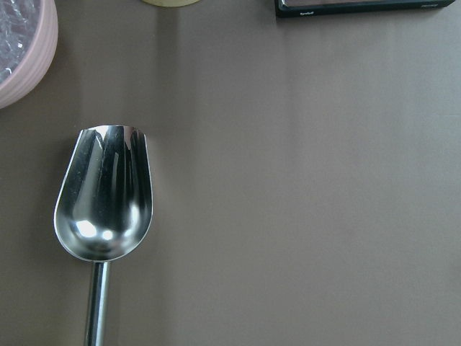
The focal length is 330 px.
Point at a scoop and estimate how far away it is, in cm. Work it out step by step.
Pixel: (105, 195)
Edges: (53, 219), (137, 245)
Apparent size = √((137 - 53)² + (245 - 219)²) = 88 px
Physical size ≈ 8.9 cm
Depth = focal length · physical size / apparent size = 330 · 8.9 / 88 = 33.4 cm
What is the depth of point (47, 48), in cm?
32.1
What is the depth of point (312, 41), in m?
0.400
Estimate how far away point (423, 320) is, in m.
0.393
